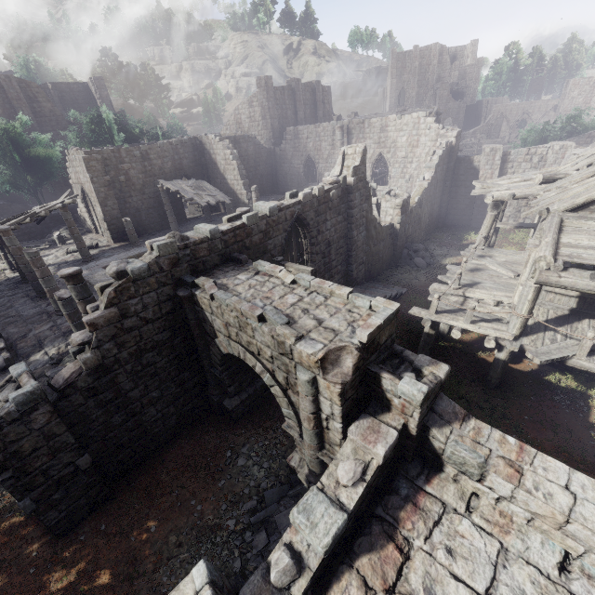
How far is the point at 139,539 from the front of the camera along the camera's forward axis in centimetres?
723

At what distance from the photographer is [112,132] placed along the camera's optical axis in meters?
32.2

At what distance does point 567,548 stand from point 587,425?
230 inches

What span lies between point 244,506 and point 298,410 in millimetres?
3259

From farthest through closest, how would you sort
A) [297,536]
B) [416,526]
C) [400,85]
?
1. [400,85]
2. [416,526]
3. [297,536]

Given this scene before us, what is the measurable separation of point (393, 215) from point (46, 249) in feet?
92.3

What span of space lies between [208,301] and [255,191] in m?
16.6

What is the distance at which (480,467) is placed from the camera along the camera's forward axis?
5254 mm

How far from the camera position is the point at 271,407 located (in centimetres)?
1046

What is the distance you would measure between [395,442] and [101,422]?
727cm

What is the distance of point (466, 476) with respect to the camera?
564cm

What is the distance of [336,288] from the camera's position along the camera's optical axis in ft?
22.8

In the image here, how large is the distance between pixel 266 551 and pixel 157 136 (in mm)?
45138

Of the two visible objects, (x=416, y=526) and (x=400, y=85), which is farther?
(x=400, y=85)

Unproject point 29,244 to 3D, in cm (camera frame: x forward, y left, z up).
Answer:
(2597, 2341, 459)

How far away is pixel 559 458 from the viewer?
8.02m

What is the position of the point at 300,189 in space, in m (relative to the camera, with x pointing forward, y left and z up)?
(34.84, -0.38, 12.69)

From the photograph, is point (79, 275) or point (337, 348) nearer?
point (337, 348)

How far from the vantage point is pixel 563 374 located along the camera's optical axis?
417 inches

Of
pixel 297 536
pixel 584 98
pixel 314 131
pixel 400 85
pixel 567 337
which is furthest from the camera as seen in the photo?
pixel 400 85

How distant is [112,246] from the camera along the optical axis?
23781mm

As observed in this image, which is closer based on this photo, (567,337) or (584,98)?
(567,337)

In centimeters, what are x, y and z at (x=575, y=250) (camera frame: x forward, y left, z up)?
(810, -756, 128)
